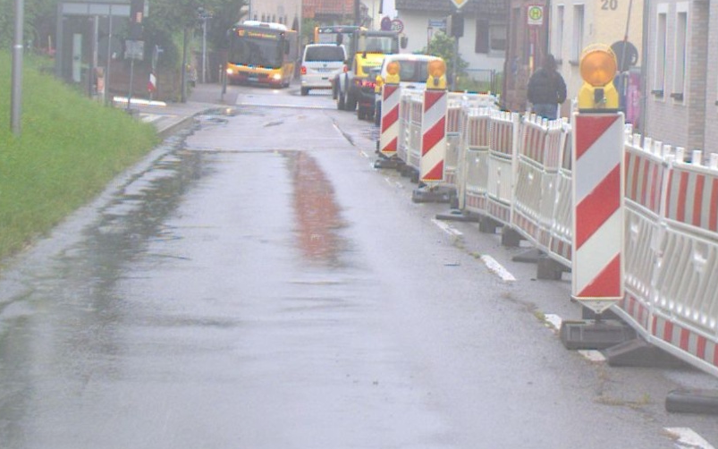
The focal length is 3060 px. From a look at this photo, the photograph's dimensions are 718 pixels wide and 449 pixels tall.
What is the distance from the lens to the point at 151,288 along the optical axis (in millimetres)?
16824

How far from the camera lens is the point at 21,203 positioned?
2549 centimetres

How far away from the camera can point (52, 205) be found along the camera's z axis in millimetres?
27678

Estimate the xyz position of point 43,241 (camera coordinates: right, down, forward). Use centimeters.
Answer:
(-252, 13, 2446)

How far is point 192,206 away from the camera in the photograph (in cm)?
1694

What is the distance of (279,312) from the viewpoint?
675 inches

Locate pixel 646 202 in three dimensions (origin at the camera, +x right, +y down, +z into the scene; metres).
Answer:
(1.58, -0.12, 16.89)

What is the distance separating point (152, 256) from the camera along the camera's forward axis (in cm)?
1691

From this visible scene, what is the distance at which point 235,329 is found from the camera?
17.1 metres

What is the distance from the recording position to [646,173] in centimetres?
1700

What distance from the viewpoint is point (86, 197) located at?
31549 mm
